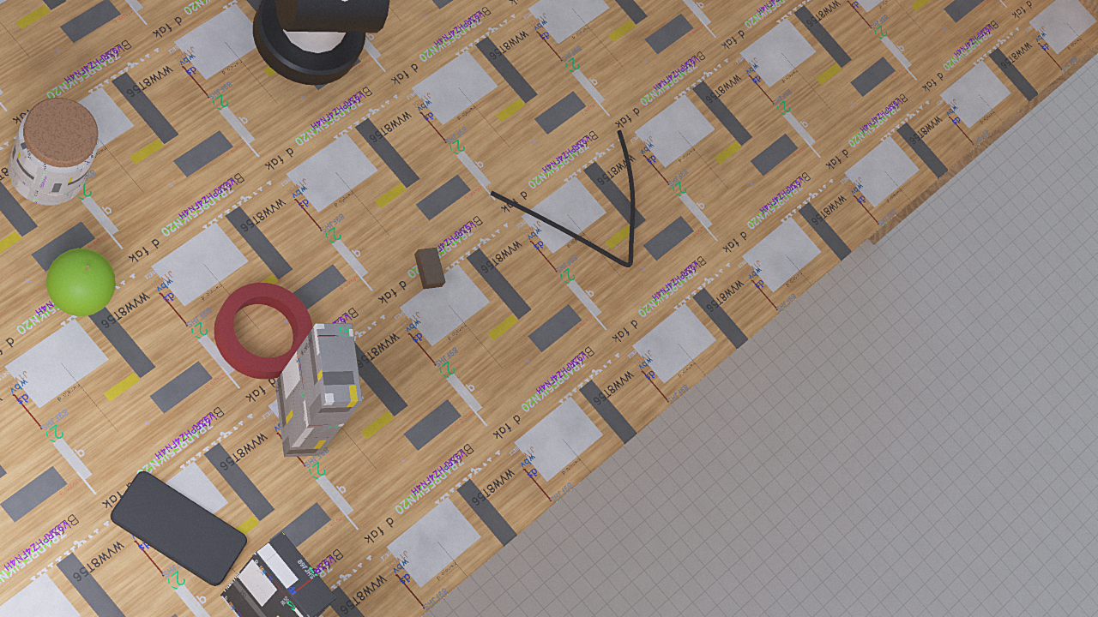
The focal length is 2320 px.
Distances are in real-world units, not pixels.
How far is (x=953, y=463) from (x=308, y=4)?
5.325ft

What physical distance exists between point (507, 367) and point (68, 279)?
1.772ft

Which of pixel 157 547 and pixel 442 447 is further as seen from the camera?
pixel 442 447

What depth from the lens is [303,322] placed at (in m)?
2.694

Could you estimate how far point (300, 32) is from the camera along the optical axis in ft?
9.160

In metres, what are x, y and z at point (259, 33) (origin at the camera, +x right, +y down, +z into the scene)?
(-0.351, -0.333, 2.815)

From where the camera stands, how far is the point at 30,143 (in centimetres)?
256.5

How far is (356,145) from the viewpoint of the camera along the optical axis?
2.835 meters

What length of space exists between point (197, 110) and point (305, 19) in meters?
0.180

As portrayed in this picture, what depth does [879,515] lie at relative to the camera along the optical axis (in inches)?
148.82

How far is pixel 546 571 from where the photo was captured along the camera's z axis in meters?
3.538

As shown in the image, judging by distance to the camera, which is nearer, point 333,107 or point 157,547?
point 157,547

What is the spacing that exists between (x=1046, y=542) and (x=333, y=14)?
5.711 ft

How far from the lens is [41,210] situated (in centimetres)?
266.1

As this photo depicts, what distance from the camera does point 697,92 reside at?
3042mm

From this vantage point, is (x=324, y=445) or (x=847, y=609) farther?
(x=847, y=609)

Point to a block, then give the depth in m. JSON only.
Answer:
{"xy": [430, 268], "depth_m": 2.787}

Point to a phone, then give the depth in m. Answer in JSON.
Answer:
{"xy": [178, 528], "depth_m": 2.566}

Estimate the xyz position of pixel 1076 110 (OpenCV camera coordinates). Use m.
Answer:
(0.966, -0.363, 4.252)
